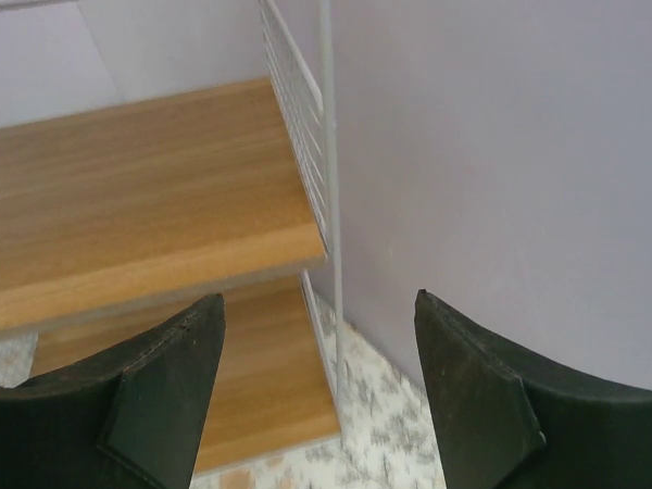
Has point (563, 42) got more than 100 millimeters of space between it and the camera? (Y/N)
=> Y.
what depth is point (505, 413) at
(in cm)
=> 7.6 centimeters.
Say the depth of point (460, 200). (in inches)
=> 10.5 inches.
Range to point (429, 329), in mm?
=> 132 millimeters.
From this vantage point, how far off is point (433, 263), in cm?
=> 32.1 centimeters.
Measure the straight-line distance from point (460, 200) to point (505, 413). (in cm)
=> 20.5 centimeters.
